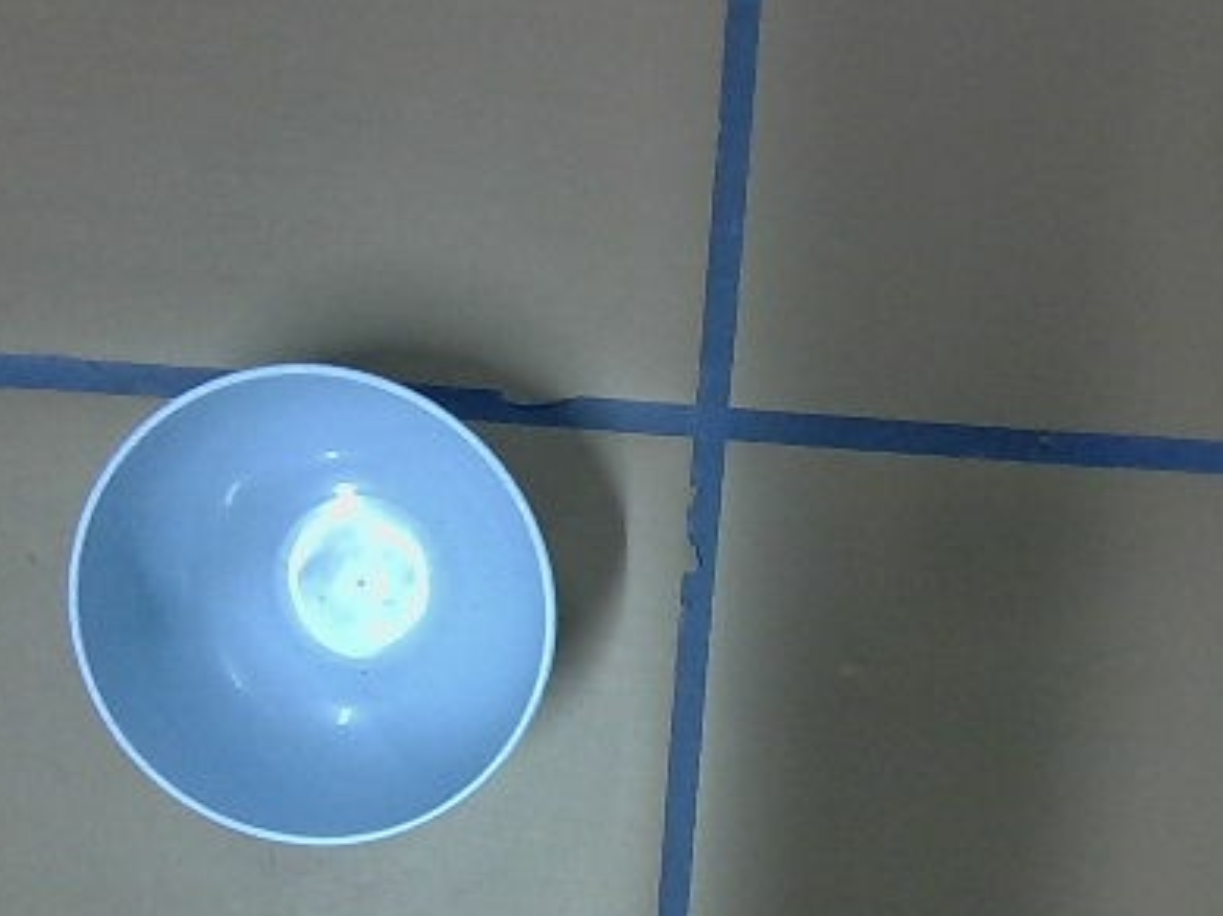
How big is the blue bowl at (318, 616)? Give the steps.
Actual size ≈ 13.4 cm
Edge pixels: (70, 603), (553, 603)
Size in pixels = 553 − 70 = 483 px
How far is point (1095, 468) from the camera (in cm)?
44.3
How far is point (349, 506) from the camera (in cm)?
44.3
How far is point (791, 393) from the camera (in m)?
0.441
